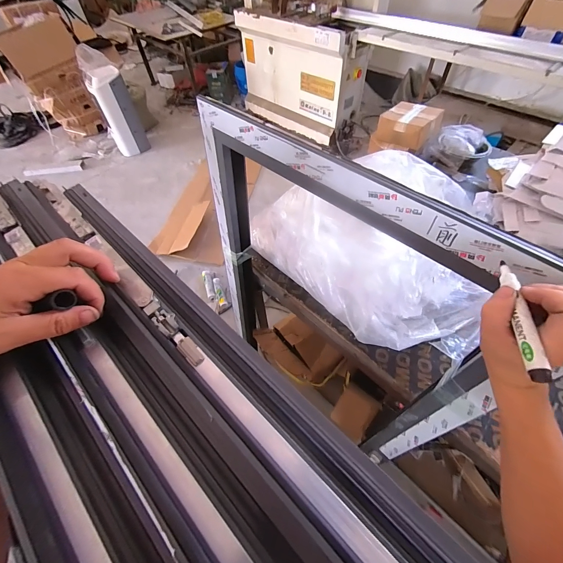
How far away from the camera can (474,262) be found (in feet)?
1.10

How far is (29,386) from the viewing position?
239 mm

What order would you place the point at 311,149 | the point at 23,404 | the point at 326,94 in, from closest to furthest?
the point at 23,404, the point at 311,149, the point at 326,94

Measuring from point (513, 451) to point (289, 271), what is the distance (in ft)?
2.01

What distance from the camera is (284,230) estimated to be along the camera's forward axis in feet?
2.84

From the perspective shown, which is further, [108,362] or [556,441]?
[556,441]

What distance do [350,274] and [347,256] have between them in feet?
0.16

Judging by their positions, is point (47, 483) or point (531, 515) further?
point (531, 515)

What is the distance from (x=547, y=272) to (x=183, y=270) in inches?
78.38

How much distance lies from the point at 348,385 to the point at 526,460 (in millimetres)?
970

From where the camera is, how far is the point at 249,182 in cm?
241.1

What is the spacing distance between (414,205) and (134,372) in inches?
14.16

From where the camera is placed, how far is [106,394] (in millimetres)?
231

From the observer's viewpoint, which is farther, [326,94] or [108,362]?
[326,94]

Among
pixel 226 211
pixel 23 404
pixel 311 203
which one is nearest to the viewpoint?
pixel 23 404

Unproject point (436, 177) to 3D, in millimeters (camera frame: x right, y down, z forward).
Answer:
(473, -318, 861)

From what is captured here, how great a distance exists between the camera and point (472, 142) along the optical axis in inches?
45.84

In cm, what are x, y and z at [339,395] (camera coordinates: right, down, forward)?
(25.1, 49.0, 121.1)

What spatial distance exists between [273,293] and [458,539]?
1191 millimetres

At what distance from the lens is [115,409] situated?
22.2 cm

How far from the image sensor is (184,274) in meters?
1.98

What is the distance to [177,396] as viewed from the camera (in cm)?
23.6

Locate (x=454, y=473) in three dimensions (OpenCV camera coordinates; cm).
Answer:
(69.8, 77.6, 113.4)
